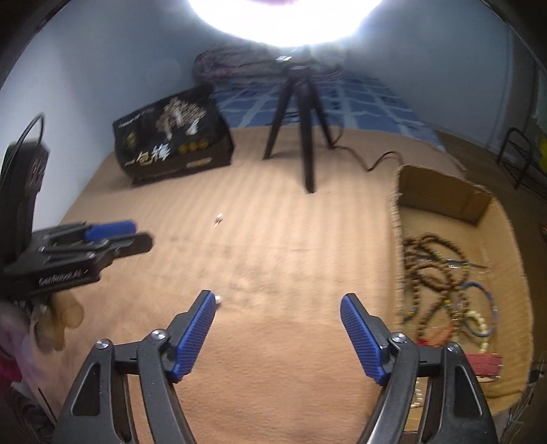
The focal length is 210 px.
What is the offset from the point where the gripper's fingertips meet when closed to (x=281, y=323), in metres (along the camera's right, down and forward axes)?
(0.005, 0.043, 0.054)

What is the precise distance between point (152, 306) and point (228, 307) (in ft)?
0.313

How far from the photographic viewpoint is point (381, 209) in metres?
0.254

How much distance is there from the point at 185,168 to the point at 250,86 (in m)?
0.783

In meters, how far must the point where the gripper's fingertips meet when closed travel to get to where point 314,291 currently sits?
0.080

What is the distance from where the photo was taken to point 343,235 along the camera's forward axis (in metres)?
0.236

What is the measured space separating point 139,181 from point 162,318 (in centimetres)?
32.8

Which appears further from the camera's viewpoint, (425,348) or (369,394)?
(369,394)

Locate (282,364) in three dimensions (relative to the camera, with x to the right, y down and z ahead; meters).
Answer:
(0.006, 0.111, 0.159)

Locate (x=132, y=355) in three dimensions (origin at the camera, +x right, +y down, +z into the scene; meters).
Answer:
(-0.058, 0.048, 0.060)

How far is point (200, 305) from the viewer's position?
0.318 feet

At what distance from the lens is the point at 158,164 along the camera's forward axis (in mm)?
332

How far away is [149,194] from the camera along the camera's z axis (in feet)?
1.124

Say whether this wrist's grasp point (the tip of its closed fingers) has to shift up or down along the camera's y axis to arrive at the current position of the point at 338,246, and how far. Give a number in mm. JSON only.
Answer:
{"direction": "up", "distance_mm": 26}

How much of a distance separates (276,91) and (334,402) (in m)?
0.953

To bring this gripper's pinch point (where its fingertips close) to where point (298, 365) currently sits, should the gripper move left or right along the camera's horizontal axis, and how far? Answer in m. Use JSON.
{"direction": "right", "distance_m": 0.019}

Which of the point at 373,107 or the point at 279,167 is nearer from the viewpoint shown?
the point at 279,167

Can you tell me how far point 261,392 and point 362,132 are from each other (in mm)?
481

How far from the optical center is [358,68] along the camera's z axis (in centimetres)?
98.3

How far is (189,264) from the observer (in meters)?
0.236

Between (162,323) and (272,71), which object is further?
(272,71)

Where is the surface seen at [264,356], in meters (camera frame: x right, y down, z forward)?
(-0.009, 0.106, 0.165)

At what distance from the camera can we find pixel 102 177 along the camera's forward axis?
0.443 m

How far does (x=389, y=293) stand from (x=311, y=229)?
11.7cm

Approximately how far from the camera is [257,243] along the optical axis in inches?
9.55

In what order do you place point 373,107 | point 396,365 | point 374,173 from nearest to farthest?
point 396,365 < point 374,173 < point 373,107

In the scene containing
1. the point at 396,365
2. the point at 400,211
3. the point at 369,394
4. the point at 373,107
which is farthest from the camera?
the point at 373,107
